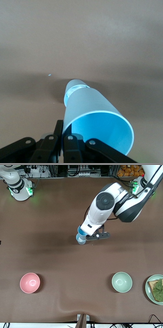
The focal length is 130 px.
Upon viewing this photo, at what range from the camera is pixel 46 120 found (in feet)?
1.332

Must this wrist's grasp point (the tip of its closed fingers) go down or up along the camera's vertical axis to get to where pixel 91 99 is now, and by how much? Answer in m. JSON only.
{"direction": "up", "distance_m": 0.043}

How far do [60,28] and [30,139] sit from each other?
0.290 metres

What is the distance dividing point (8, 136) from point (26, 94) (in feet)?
0.520

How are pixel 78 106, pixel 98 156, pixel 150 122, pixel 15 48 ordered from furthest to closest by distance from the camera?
1. pixel 150 122
2. pixel 15 48
3. pixel 78 106
4. pixel 98 156

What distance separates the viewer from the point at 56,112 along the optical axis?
0.403 metres

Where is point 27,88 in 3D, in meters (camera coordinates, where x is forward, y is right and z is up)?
(0.366, -0.155, -0.021)

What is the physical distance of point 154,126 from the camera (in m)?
0.482

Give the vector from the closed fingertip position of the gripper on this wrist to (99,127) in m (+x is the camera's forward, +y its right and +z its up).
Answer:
(0.027, 0.048, -0.002)

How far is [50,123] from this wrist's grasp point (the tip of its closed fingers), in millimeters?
269

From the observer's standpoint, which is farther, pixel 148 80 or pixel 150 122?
pixel 150 122

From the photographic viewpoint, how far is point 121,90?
1.366 ft

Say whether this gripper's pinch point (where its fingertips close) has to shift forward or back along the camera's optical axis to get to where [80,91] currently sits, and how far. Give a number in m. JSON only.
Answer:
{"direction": "forward", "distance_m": 0.024}

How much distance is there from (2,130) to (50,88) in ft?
0.674

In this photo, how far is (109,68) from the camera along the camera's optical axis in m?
0.388

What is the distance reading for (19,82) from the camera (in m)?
0.357

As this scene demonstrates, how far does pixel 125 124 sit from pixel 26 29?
1.021 ft

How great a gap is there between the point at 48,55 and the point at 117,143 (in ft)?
0.903

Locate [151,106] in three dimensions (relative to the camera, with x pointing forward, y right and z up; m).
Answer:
(0.453, 0.235, -0.085)

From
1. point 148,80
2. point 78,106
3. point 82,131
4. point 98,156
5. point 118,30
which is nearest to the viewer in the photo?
point 98,156

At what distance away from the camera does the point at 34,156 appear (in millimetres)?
86

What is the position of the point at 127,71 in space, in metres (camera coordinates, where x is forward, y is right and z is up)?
(0.400, 0.136, 0.030)

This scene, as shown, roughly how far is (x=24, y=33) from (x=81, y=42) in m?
0.146

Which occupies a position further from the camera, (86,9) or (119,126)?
(86,9)

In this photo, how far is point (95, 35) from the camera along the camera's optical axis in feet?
1.161

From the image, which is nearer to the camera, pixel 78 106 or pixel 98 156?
pixel 98 156

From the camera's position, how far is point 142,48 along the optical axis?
386mm
